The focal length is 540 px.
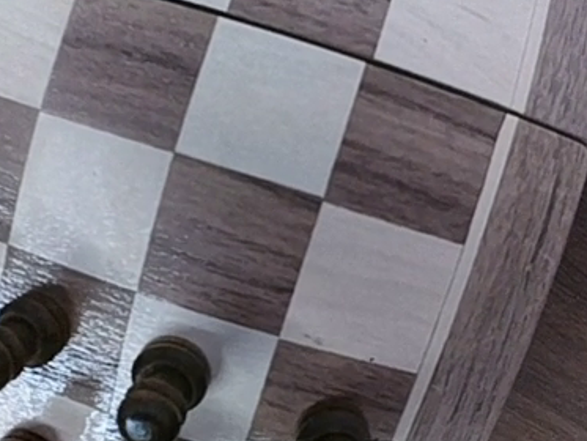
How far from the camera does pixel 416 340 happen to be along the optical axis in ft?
0.355

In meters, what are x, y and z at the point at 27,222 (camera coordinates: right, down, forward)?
(-0.056, 0.001, 0.103)

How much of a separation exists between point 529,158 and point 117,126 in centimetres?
8.5

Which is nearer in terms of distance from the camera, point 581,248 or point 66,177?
point 66,177

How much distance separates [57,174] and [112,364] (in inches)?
1.63

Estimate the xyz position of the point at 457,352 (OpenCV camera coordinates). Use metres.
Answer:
(0.035, 0.029, 0.109)

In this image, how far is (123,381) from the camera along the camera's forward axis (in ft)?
0.355

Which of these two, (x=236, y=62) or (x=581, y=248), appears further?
(x=581, y=248)

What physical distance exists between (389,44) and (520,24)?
0.030m

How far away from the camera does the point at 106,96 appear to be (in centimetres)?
10.1

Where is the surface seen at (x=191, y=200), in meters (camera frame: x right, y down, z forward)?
(-0.020, -0.004, 0.104)

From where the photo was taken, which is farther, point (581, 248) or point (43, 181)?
point (581, 248)

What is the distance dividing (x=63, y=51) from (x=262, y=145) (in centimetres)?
4.6

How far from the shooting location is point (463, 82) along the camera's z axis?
0.102 meters

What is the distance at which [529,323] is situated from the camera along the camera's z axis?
10.9cm

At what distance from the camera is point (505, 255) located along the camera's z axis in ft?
0.349

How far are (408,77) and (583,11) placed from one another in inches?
1.79

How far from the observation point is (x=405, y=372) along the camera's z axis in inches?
4.30

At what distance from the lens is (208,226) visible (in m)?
0.104

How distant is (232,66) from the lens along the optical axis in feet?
0.330

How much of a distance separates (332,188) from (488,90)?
38 mm
